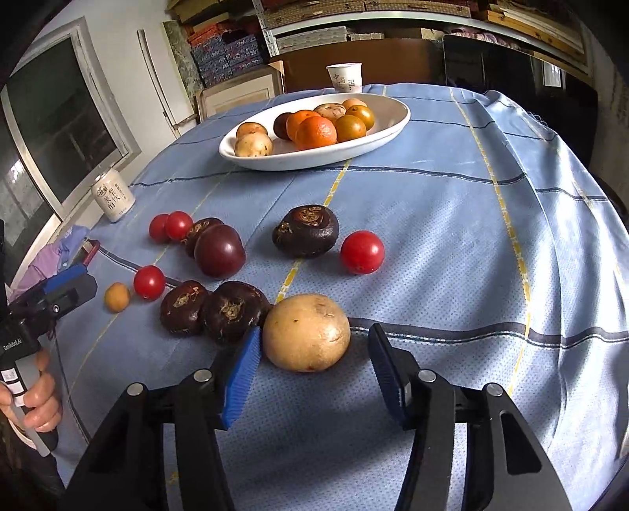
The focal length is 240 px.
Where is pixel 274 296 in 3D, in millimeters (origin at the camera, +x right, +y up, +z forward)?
(-27, -18, 156)

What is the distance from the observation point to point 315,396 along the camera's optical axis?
0.359 ft

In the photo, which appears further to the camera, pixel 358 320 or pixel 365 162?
pixel 365 162

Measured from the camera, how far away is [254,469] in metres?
0.085

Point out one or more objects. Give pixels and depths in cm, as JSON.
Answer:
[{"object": "pale tan round fruit", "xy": [306, 332], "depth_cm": 10.6}, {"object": "dark plum", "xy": [219, 250], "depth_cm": 15.4}]

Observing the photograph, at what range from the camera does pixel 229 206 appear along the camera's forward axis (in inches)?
9.26

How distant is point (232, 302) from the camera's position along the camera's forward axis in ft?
0.438

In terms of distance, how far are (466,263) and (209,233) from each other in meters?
0.177

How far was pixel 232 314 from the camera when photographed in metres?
0.129

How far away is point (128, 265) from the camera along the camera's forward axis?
0.223m

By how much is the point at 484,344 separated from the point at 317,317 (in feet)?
0.292

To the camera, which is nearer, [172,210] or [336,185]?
[336,185]

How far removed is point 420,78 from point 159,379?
1386 millimetres

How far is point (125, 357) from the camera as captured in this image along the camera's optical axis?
14.2 cm

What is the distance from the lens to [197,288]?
152 millimetres

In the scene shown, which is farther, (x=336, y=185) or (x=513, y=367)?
(x=336, y=185)

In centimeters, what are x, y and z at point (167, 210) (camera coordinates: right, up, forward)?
(-20.2, 7.9, 27.7)
